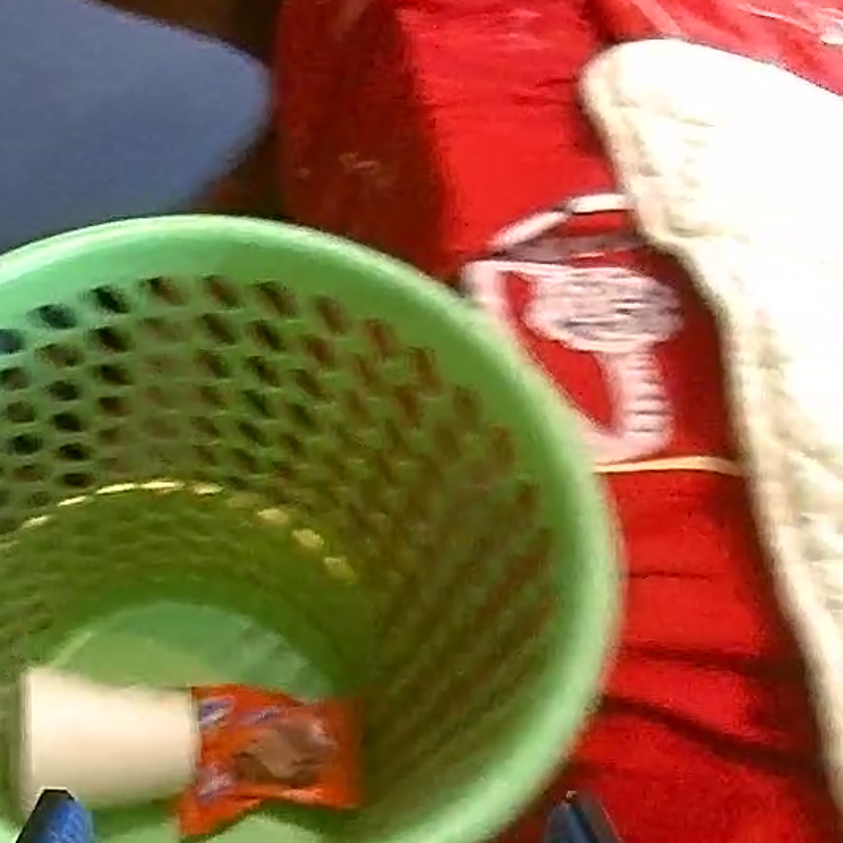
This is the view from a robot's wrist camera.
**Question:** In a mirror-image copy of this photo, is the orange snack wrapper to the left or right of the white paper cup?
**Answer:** left

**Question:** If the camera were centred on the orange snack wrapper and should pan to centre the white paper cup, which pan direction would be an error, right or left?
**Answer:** right

